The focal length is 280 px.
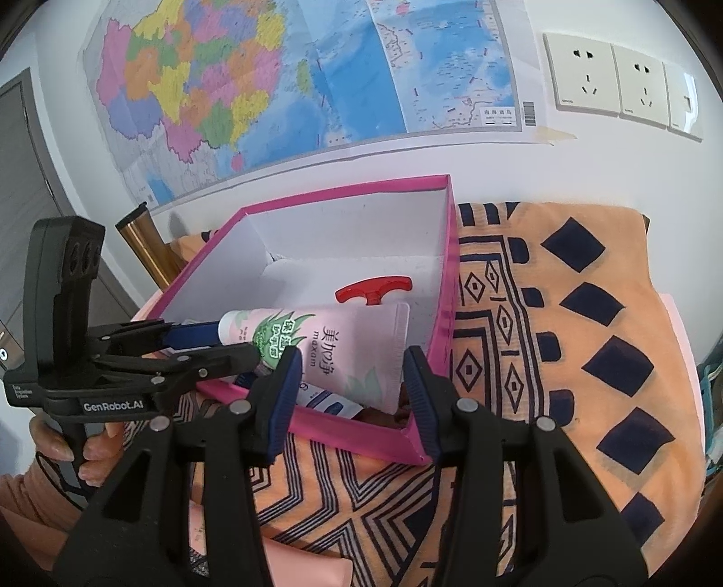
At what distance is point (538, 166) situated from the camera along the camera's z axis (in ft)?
0.777

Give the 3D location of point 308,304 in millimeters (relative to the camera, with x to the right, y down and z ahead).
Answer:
(-51, 24, 333)

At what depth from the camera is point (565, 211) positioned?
0.756ft

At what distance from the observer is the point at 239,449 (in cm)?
5.9

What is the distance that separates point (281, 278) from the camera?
0.391 metres

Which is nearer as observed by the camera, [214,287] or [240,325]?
[240,325]

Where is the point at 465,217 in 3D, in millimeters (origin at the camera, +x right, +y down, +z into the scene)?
(130, -75, 290)

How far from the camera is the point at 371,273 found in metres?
0.338

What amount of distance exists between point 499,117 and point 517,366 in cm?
24.7

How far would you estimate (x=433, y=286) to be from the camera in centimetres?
29.1

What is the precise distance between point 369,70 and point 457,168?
0.151 m

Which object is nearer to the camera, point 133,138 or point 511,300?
point 511,300

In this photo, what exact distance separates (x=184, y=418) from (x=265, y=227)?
0.283 meters

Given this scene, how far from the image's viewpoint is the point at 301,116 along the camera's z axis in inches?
12.07

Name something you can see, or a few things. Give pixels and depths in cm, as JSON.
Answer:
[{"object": "brass post", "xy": [144, 244], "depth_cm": 45.2}, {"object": "box", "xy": [445, 289], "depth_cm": 15.8}, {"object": "map", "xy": [294, 81], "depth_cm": 27.4}]

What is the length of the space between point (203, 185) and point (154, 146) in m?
0.171

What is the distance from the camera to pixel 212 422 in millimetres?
67
